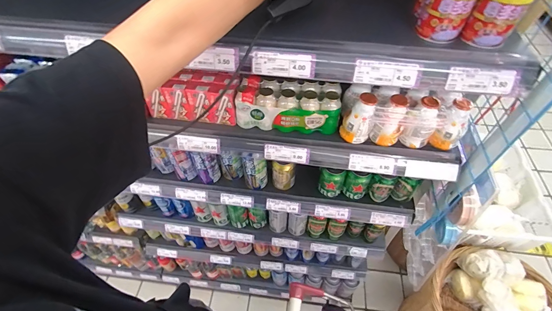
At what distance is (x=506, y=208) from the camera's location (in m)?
1.13

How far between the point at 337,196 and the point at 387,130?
29.1 centimetres

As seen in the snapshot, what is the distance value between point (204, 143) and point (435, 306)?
39.51 inches

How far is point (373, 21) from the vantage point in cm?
56.5

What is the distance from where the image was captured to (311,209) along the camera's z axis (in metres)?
0.81

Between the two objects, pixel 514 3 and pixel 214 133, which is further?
pixel 214 133

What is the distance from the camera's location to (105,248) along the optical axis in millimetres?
1415

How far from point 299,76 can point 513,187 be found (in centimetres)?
121.2

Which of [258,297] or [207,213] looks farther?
[258,297]

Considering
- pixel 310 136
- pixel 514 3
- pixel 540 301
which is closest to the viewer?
pixel 514 3

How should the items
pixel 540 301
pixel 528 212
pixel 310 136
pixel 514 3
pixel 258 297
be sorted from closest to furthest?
pixel 514 3 → pixel 310 136 → pixel 540 301 → pixel 528 212 → pixel 258 297

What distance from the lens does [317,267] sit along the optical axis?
4.054 ft

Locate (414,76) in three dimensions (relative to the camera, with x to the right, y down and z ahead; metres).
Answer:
(0.207, -0.118, 0.430)

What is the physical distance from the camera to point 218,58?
17.91 inches

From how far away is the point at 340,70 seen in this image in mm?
444

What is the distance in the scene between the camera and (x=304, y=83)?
60.7cm

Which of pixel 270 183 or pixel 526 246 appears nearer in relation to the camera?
pixel 270 183

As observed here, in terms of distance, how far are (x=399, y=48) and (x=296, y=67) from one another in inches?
6.16

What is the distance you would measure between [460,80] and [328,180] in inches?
15.56

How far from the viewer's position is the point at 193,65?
466mm

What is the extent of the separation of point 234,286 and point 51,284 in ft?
4.47

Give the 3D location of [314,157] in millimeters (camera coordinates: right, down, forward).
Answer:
(84, 5, 621)

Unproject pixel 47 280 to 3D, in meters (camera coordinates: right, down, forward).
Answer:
(-0.190, 0.104, 0.238)
